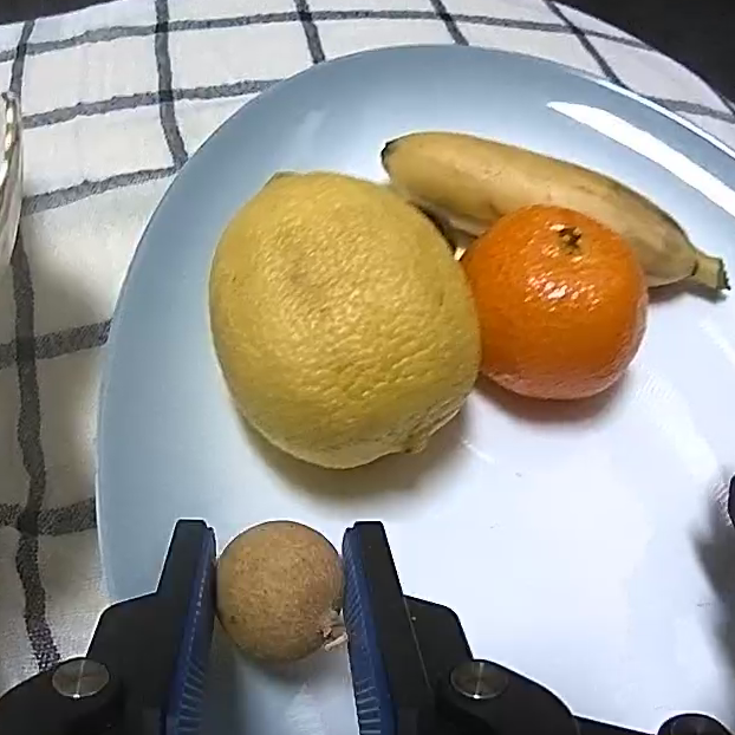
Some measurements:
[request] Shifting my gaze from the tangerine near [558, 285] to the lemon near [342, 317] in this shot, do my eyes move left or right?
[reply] left
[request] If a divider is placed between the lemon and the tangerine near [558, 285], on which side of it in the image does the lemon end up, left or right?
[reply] left
